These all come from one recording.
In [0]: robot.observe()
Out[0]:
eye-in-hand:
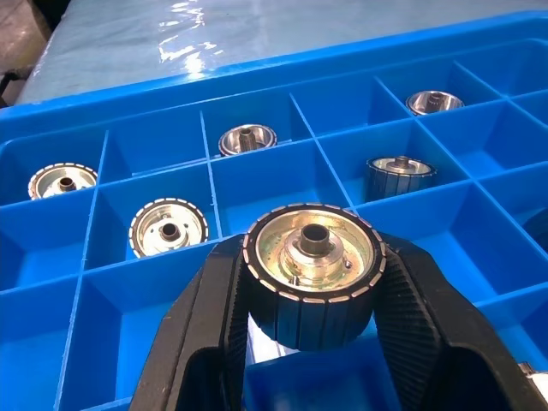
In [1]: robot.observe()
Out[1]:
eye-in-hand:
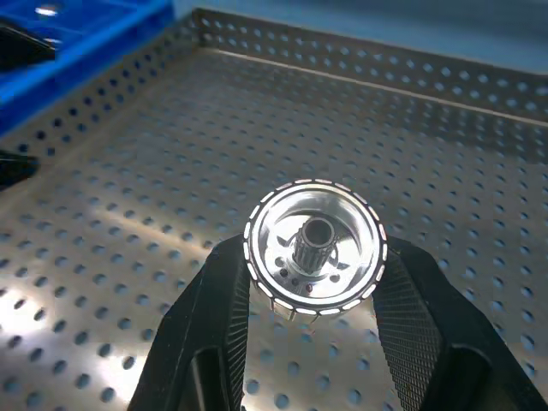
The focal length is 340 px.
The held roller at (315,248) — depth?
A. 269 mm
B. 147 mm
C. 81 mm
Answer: C.
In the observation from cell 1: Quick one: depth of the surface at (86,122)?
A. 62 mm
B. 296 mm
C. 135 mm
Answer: B.
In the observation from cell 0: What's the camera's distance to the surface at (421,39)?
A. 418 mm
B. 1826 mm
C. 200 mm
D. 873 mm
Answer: C.
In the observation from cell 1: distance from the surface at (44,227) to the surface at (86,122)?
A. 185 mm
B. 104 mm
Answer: B.
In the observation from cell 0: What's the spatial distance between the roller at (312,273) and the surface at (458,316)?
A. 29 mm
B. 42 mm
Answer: A.
